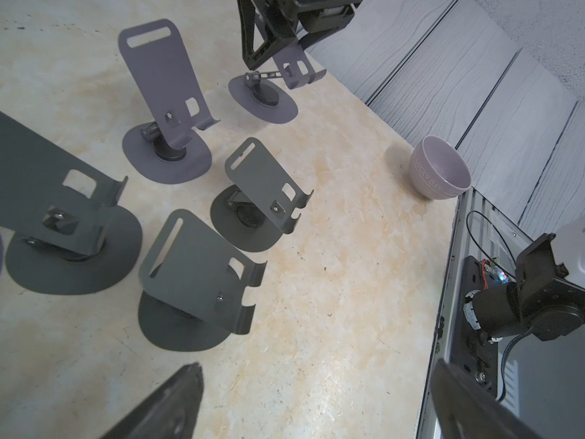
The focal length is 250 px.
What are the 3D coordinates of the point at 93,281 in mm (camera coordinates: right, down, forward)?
(-157, 47, 206)

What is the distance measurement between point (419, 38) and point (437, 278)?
0.426 meters

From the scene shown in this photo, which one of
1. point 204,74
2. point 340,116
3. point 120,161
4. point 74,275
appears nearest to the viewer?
point 74,275

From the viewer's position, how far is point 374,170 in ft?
1.430

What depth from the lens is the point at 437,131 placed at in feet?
1.775

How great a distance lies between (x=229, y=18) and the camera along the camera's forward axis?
1.581 feet

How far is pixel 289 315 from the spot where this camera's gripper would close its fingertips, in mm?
163

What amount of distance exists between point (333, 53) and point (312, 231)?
0.424 meters

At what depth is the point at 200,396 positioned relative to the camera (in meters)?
0.091

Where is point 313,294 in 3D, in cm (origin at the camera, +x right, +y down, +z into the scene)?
(2.6, 8.0, 27.2)

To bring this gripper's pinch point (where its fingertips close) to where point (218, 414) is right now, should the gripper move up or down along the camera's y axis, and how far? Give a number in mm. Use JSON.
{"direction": "down", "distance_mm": 89}

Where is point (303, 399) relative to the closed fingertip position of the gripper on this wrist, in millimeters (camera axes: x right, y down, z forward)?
(3, 99, 125)

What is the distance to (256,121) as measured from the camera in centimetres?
37.5

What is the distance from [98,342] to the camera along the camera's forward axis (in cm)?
18.9

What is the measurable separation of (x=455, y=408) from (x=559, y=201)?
2.399ft

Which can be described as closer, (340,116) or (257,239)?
(257,239)

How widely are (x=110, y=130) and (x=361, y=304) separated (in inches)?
13.01

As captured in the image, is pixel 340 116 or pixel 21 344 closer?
pixel 21 344

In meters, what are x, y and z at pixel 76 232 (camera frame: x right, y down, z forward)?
(-0.138, 0.009, 0.169)

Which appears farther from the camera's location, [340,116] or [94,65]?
[340,116]

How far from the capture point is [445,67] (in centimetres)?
47.8

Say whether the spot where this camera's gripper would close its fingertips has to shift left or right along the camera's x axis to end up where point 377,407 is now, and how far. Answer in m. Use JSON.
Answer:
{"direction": "right", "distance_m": 0.079}

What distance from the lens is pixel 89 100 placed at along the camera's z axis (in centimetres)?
28.7

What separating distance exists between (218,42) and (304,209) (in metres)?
0.313

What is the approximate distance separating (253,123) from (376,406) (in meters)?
0.365

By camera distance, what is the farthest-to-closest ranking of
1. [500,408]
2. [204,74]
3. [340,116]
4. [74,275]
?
[340,116]
[204,74]
[74,275]
[500,408]

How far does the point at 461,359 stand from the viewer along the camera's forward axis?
0.288 m
